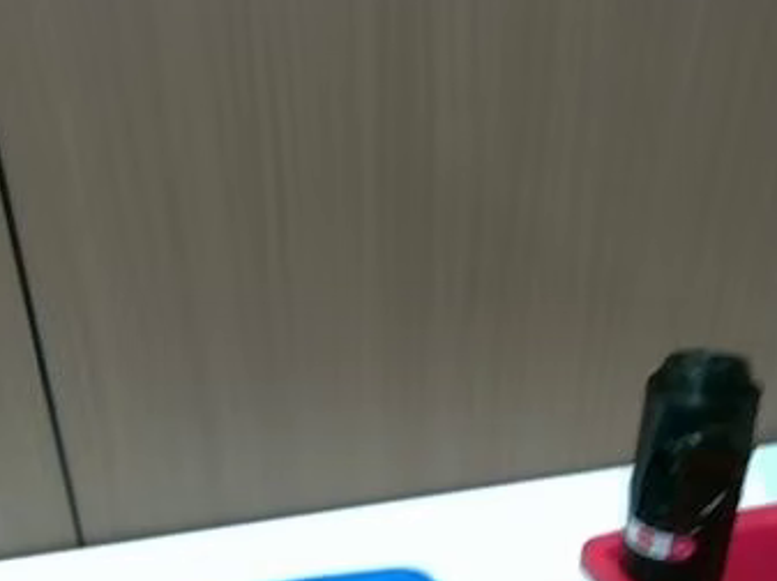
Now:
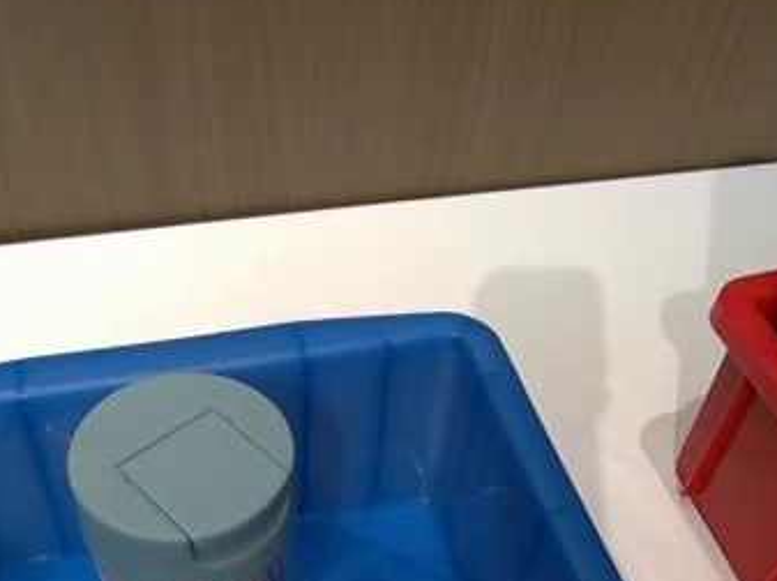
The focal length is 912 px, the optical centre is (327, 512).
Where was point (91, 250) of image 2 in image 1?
[167, 545]
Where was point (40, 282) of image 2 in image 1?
[132, 569]
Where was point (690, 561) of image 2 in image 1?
out of view
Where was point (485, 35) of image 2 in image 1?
[435, 392]
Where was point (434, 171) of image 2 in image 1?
[411, 480]
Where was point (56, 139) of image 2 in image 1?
[146, 473]
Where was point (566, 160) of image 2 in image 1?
[507, 467]
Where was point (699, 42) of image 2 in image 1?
[588, 385]
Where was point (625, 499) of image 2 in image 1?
out of view
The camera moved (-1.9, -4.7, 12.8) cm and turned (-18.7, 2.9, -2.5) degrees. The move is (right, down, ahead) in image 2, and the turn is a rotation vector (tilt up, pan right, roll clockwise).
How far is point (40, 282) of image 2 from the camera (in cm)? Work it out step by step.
Match in image 1: (132, 569)
Lens distortion: small
Without the rotation = (132, 569) rotated by (18.7, -2.9, 2.5) degrees = (79, 254)
Parallax in x = 79 - 40 = 39 px
Pixels from centre = 79 - 327 = -248 px
Depth = (focal length × move right - pixels from centre × move ahead) / parallax = (912 × (-1.9) - (-248) × 12.8) / 39 = (-1732.8 - (-3174.4)) / 39 = 1441.6 / 39 = 37.0 cm
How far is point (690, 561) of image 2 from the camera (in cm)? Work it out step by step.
Match in image 1: out of view, so can't triangulate
Depth by eye ≈ 29.0 cm
